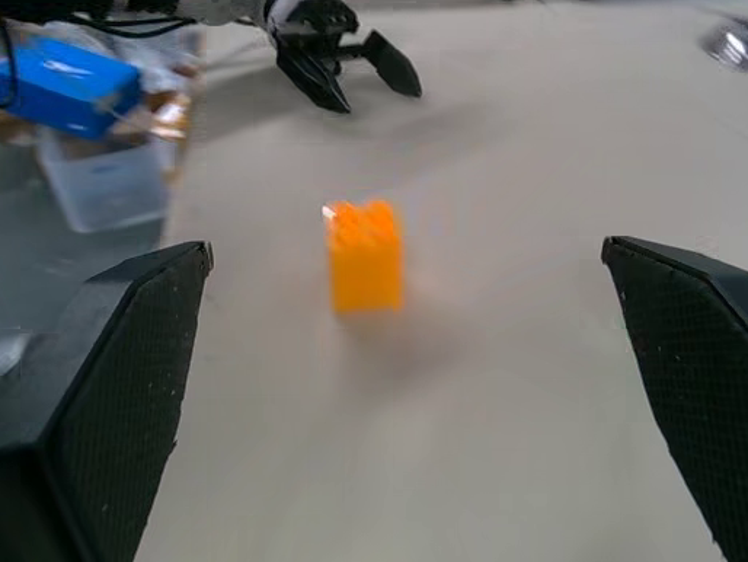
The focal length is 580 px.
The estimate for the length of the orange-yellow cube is 4.7 cm.
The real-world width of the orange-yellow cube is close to 3.1 cm.
